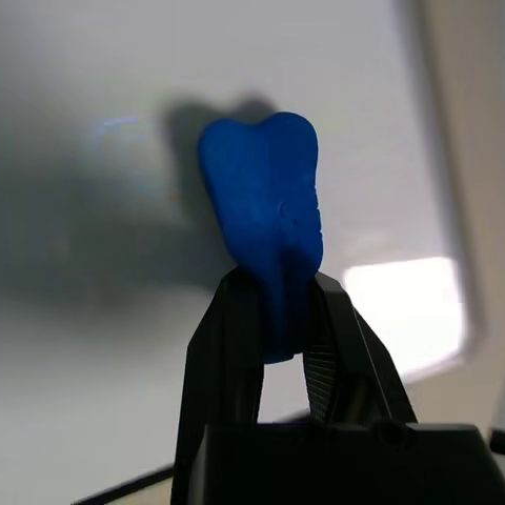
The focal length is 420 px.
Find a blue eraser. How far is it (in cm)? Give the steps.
Pixel: (259, 167)
Edge pixels: (255, 125), (282, 360)
Span in pixels = √((282 − 255)² + (360 − 125)²) = 237 px
Physical span ≈ 7.2 cm
Depth = focal length × physical span / span in pixels = 420 × 7.2 / 237 = 12.8 cm
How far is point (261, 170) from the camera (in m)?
0.13
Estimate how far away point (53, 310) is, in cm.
14.1
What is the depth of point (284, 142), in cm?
12.7
